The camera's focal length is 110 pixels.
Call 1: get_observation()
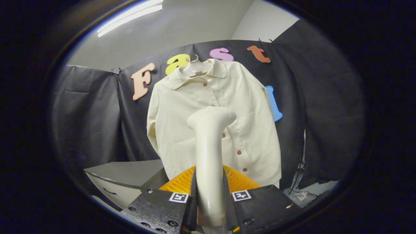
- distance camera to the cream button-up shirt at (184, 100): 0.338 metres
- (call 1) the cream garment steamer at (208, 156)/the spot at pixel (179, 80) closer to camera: the cream garment steamer at (208, 156)
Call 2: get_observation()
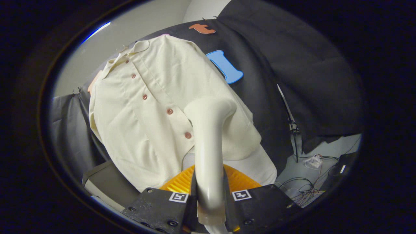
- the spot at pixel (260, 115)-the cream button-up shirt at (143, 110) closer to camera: the cream button-up shirt at (143, 110)
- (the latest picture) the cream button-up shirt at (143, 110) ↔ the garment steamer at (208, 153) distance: 0.199 metres
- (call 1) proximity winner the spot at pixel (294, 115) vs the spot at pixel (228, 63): the spot at pixel (228, 63)
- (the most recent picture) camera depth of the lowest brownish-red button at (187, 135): 0.221 metres
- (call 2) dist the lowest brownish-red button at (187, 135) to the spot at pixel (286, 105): 0.900 metres
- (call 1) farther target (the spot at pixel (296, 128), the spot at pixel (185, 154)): the spot at pixel (296, 128)
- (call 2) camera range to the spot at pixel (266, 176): 0.227 metres
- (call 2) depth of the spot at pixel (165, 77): 0.236 metres
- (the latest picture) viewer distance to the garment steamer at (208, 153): 0.118 metres
